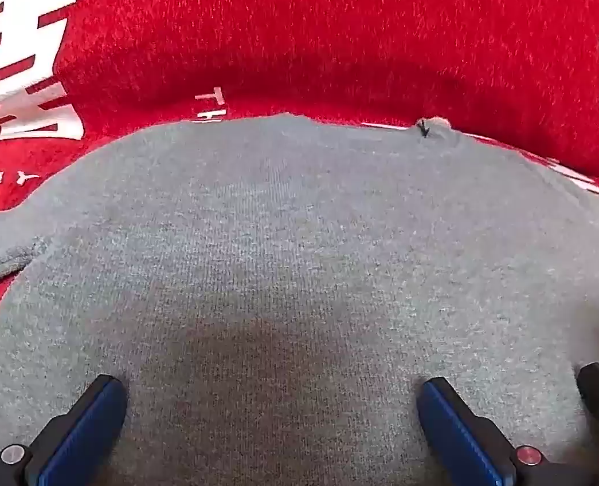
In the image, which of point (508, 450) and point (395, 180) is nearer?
point (508, 450)

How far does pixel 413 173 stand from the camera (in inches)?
9.21

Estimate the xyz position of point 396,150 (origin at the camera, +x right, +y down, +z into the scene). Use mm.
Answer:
(78, -75, 271)

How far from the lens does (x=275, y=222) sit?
0.173m

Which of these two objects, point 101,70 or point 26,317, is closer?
point 26,317

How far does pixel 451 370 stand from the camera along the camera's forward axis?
0.113 m

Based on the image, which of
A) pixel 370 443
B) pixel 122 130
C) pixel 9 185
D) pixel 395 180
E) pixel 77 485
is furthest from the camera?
pixel 122 130

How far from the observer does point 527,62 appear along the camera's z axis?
287 millimetres

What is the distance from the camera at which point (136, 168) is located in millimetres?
218

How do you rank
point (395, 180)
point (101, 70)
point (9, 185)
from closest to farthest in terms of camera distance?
point (395, 180)
point (9, 185)
point (101, 70)

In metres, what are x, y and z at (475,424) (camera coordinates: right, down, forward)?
(0.048, 0.046, 0.076)

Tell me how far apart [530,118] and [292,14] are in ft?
0.921

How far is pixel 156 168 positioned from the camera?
0.217 meters

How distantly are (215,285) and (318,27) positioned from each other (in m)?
0.276

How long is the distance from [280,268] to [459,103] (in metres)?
0.307

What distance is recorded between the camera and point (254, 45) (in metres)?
0.301

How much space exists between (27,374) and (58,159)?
31.7 centimetres

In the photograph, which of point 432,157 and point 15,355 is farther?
point 432,157

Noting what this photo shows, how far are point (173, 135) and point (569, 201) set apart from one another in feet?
1.104

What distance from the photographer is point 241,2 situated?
276mm

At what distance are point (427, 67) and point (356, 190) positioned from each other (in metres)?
0.200

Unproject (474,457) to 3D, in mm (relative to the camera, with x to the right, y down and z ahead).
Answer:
(44, 51, 67)

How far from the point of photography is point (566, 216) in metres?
0.214
